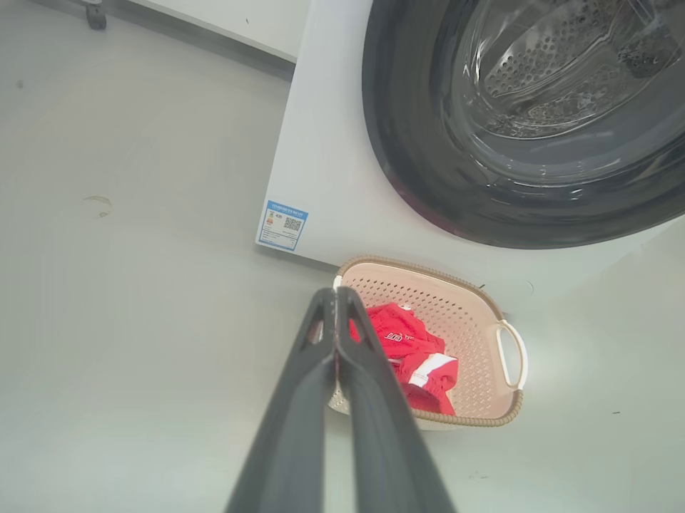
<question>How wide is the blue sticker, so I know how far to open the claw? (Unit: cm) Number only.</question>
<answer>6.8</answer>
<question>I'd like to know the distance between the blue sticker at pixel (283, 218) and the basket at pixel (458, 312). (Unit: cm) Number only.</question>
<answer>35.8</answer>
